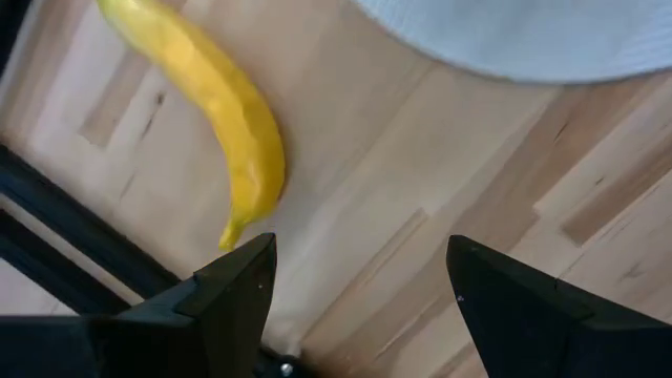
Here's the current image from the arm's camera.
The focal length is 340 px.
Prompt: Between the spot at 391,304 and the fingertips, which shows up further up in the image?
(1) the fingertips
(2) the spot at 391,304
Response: 1

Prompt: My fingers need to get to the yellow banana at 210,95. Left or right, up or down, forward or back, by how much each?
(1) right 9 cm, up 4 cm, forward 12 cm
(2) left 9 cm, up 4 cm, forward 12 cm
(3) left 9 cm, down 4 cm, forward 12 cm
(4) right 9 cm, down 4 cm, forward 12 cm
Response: 2

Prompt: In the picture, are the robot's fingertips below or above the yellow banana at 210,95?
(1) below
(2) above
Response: 1

